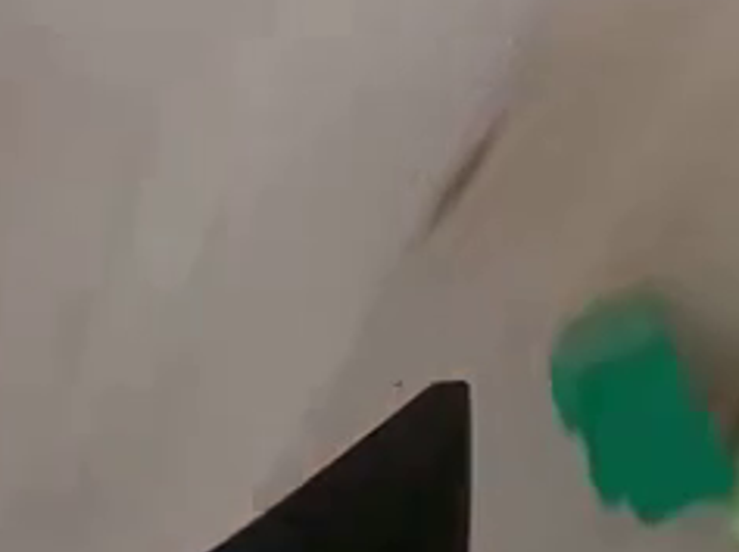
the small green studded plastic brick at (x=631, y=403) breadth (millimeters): 22
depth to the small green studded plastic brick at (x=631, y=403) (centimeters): 18.0
